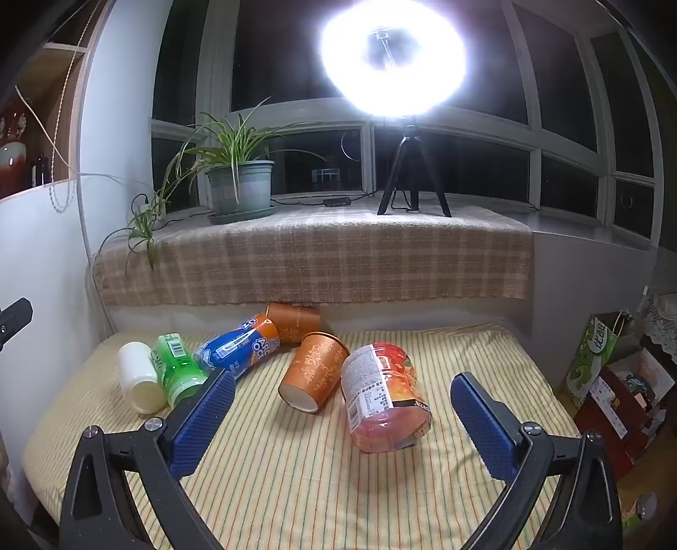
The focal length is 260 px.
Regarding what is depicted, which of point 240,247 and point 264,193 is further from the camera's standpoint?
point 264,193

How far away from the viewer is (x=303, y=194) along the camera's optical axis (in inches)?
43.05

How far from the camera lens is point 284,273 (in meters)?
0.41

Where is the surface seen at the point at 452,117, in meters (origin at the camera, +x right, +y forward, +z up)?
(0.504, 0.893, 0.790)

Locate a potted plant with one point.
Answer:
[241, 186]

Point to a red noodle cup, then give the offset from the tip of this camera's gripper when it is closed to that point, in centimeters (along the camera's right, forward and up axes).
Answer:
(383,398), offset (3.6, 8.3, -5.4)

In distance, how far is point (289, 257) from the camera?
0.40 m

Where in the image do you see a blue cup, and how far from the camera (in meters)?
(241, 347), 0.334 meters

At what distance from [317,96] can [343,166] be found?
14.13 inches

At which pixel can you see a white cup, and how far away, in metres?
(138, 377), 0.247 metres

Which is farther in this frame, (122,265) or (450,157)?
(450,157)

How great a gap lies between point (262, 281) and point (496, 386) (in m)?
0.39

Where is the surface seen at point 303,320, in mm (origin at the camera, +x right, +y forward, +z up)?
(-58, 400, -41)

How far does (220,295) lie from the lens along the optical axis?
1.397 ft

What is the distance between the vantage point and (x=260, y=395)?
318 millimetres

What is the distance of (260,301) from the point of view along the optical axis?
433 millimetres

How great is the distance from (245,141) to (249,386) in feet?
1.48

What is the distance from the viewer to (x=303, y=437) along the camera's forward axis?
0.26m

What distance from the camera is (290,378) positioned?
0.914ft

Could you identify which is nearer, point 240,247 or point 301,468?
point 301,468

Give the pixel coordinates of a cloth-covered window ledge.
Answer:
(313, 262)

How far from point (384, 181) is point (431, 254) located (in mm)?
787

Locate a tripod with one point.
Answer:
(414, 169)
